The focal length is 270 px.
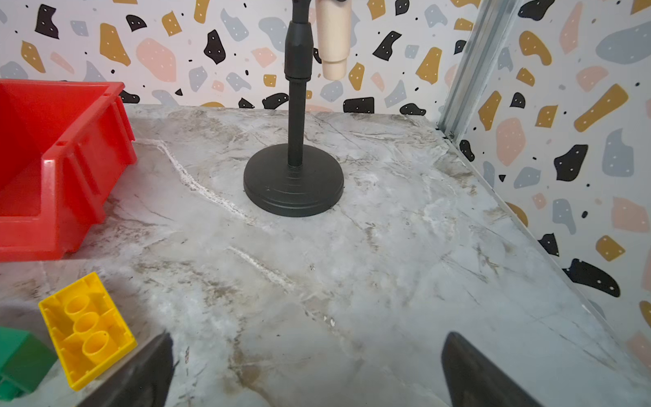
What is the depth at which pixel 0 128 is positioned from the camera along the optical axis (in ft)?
0.810

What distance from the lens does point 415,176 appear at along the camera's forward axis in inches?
13.83

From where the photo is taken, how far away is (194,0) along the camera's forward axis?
14.34 inches

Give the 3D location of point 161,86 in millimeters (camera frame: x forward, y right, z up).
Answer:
(427, -271, 180)

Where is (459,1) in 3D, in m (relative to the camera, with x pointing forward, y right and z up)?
(0.406, 0.197, 0.279)

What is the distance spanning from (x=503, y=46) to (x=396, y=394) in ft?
1.526

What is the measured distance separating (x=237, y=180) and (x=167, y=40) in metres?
0.263

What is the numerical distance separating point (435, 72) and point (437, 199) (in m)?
0.254

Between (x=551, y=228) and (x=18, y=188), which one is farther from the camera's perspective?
(x=551, y=228)

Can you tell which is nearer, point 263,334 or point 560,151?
point 263,334

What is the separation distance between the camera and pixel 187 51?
40.2cm

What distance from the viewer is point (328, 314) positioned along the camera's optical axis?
0.208 meters

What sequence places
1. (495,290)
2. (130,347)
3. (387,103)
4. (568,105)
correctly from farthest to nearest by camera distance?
(387,103), (568,105), (495,290), (130,347)

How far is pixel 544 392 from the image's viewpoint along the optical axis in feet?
0.624

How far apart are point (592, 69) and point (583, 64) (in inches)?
0.45

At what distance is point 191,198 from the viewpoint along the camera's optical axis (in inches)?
10.83

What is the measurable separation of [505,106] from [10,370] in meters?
0.562

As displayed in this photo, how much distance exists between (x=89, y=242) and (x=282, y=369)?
7.55 inches

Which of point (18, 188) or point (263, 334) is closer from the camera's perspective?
point (263, 334)

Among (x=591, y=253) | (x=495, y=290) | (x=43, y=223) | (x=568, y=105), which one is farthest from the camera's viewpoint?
(x=568, y=105)

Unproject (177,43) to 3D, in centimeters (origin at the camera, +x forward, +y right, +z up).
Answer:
(39.4, -22.6, 22.9)

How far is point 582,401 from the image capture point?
190 millimetres

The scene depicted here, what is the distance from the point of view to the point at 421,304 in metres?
0.224
